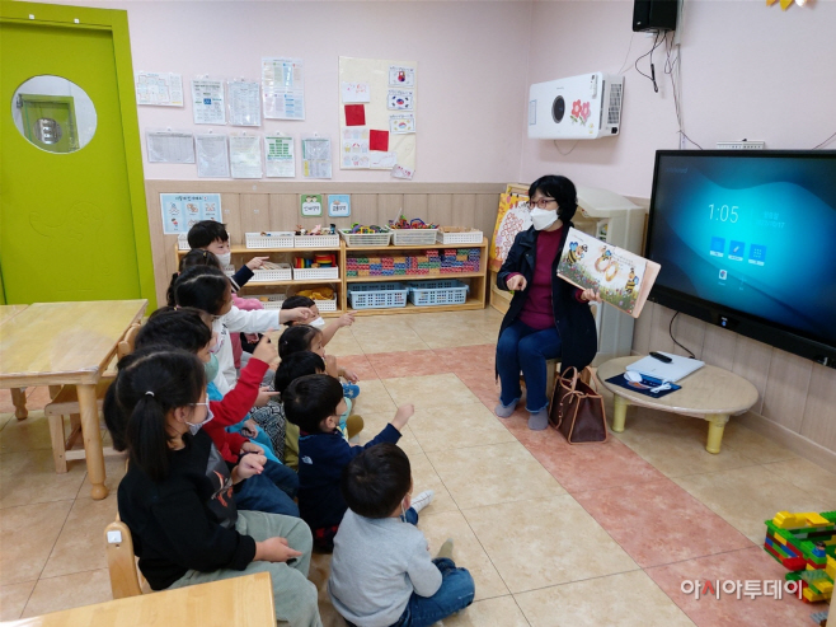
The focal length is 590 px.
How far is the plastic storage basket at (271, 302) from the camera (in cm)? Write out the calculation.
Opposite edges: (257, 298), (286, 297)
Actual span ≈ 24.4 cm
Span in pixels = √((286 - 257)² + (298 - 297)²) = 29 px
Distance from the camera = focal length × actual span / span in pixels = 590 × 24.4 / 29 = 496.4 cm
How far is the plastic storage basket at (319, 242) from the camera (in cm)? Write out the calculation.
Opposite edges: (294, 241), (339, 241)
Actual span ≈ 36.4 cm
Span in pixels = 339 - 294 = 45 px
Distance from the camera = focal length × actual span / span in pixels = 590 × 36.4 / 45 = 477.2 cm
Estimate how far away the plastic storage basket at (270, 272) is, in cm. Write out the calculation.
Opposite edges: (253, 272), (292, 272)
Actual span ≈ 30.6 cm
Span in pixels = 292 - 253 = 39 px
Distance from the camera = focal length × actual span / span in pixels = 590 × 30.6 / 39 = 462.9 cm
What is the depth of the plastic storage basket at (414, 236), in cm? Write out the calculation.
Opposite edges: (391, 237), (436, 237)
Actual span ≈ 37.8 cm
Span in pixels = 436 - 391 = 45 px
Distance from the camera = focal length × actual span / span in pixels = 590 × 37.8 / 45 = 495.6 cm
